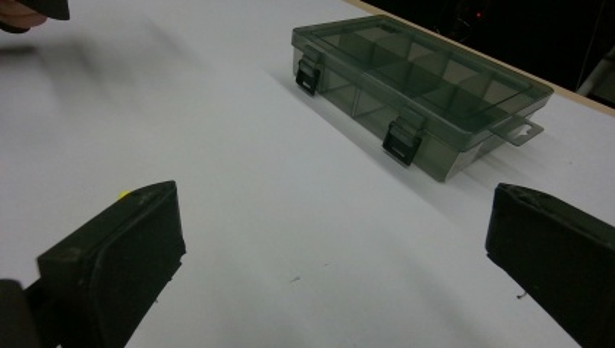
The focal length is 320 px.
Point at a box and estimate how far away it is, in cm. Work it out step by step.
Pixel: (357, 61)
Edge pixels: (292, 43), (519, 144)
Apparent span = √((519 − 292)² + (144 − 43)²) = 248 px
Physical span ≈ 21.2 cm
Depth = focal length × physical span ÷ apparent span = 320 × 21.2 ÷ 248 = 27.4 cm
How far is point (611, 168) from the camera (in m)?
0.266
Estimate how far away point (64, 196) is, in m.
0.191
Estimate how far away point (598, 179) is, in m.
0.254
